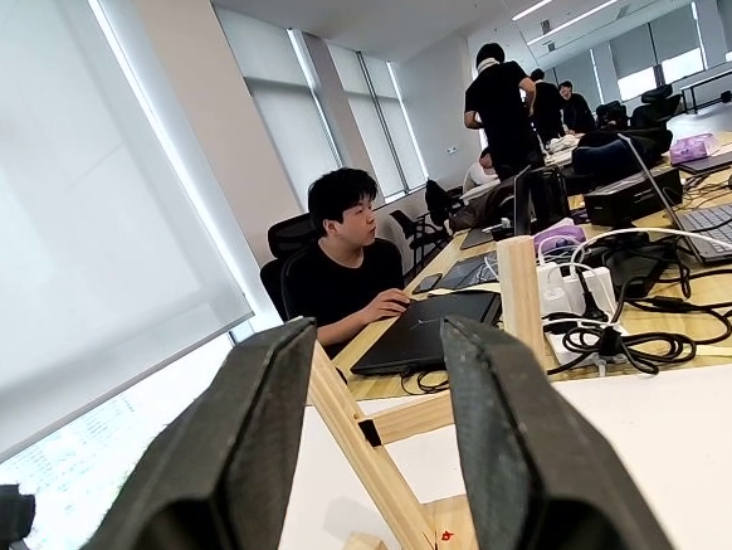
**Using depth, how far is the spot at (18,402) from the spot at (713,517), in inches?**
Approx. 63.1 in.

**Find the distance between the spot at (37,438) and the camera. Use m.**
Approx. 1.174 m.

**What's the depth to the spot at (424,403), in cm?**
Approx. 28.6 cm.

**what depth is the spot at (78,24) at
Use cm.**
Approx. 167.1 cm.

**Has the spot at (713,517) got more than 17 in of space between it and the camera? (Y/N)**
N.

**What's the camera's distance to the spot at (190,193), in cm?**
Approx. 179.8 cm.

